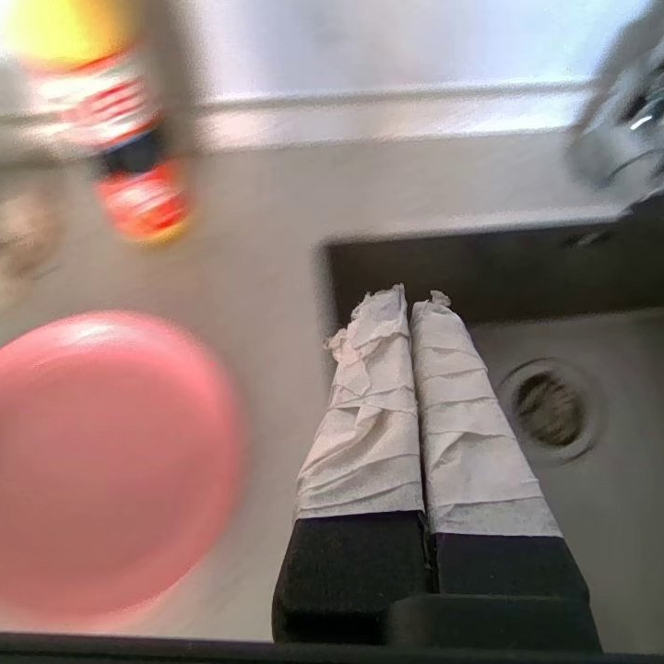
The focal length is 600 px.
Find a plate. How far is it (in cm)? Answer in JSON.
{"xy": [76, 461], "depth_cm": 41.0}
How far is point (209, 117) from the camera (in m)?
0.483
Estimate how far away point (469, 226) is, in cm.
51.7
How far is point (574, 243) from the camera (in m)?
0.569
